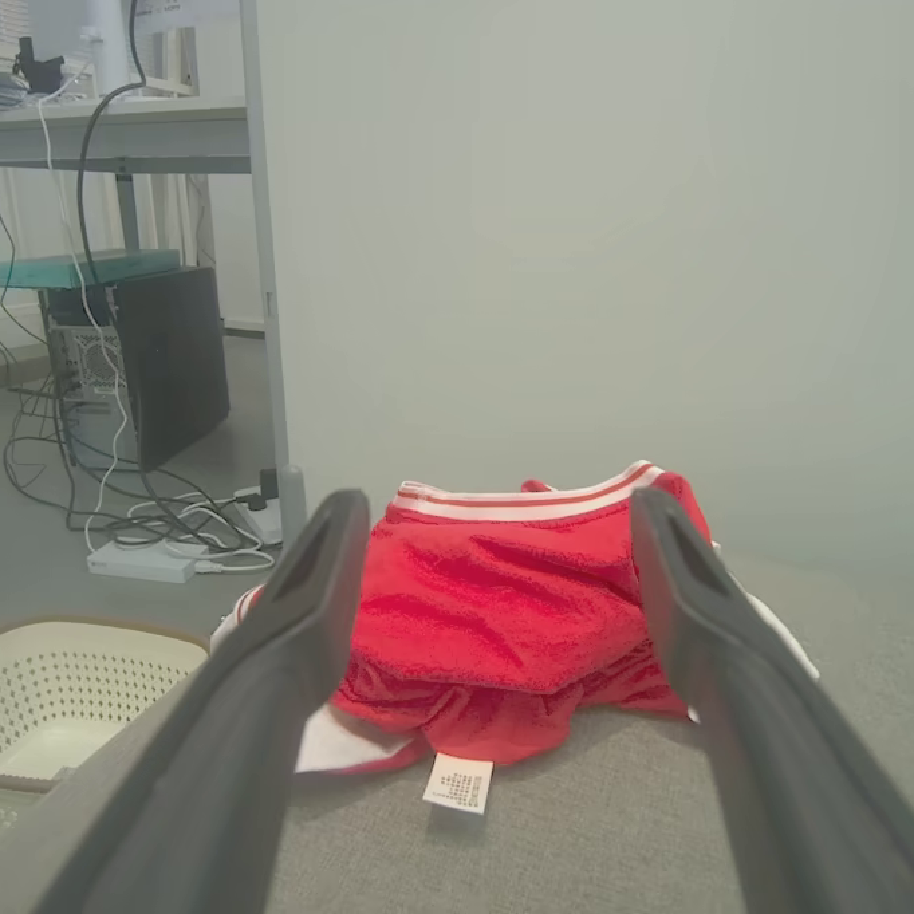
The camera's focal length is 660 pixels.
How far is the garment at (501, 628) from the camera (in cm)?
32.6
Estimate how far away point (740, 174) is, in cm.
67.1
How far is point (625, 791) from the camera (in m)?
0.283
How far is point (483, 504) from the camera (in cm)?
35.2
